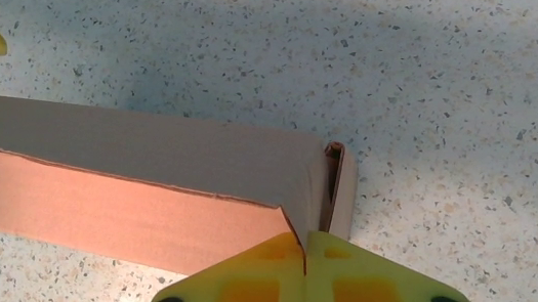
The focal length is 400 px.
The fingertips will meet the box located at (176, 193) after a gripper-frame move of 3.1 cm left, 1.0 cm up and 0.9 cm forward.
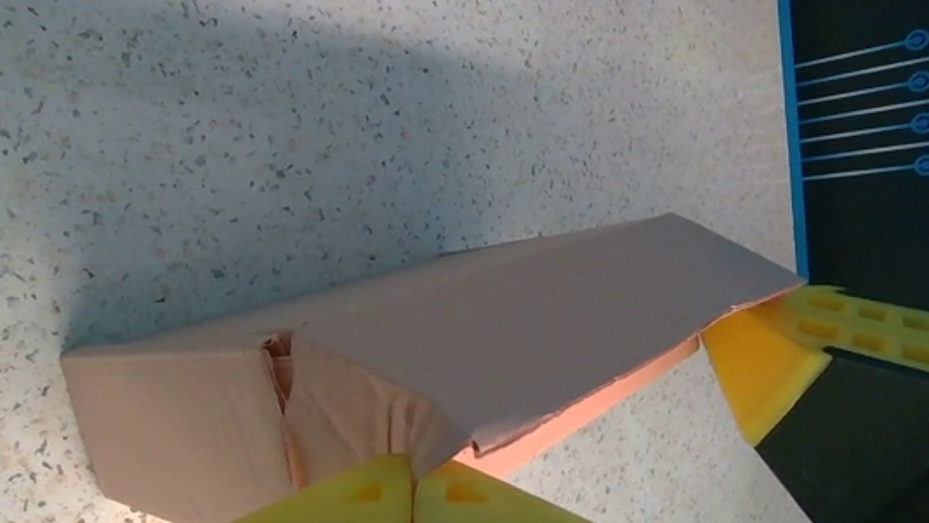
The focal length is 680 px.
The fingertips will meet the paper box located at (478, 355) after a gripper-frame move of 1.1 cm right, 0.7 cm up and 2.3 cm forward.
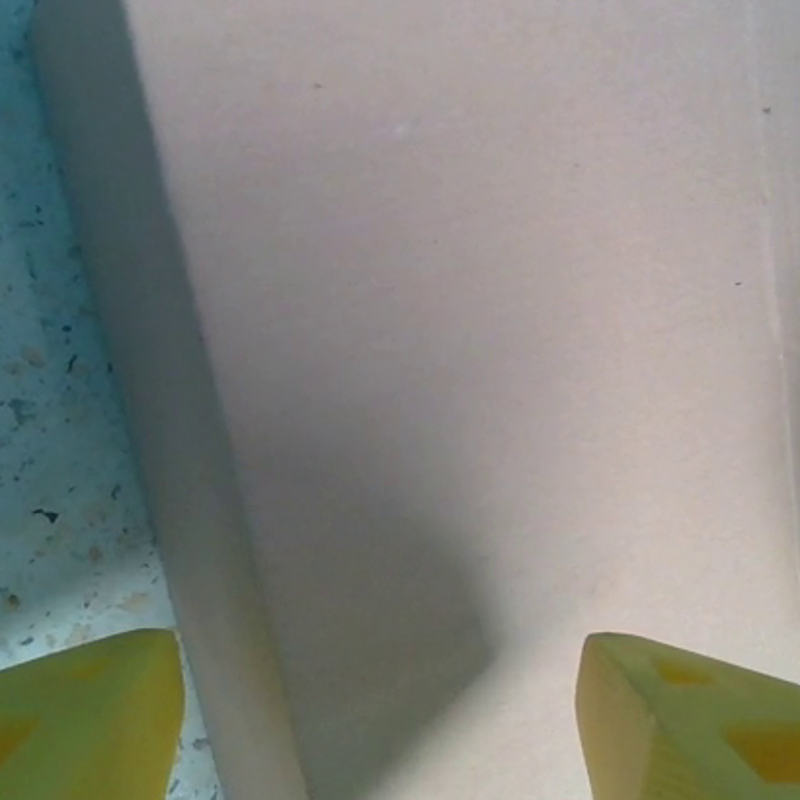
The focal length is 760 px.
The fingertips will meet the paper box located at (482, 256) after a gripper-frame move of 1.3 cm right, 4.4 cm up and 2.6 cm forward.
